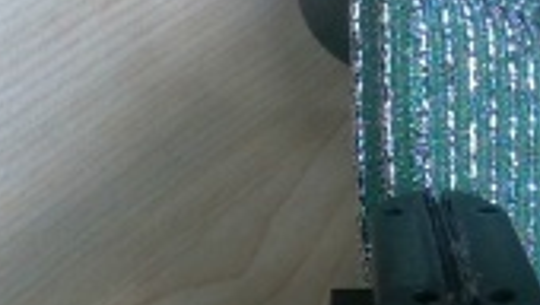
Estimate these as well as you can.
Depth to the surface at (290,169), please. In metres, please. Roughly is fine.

approx. 0.20 m

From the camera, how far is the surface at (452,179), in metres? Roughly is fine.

approx. 0.14 m

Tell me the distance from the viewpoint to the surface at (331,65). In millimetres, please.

approx. 204 mm

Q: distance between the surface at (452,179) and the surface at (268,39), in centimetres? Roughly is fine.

approx. 8 cm

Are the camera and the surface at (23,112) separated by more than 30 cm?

nope

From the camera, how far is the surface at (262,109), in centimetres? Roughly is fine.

approx. 20 cm

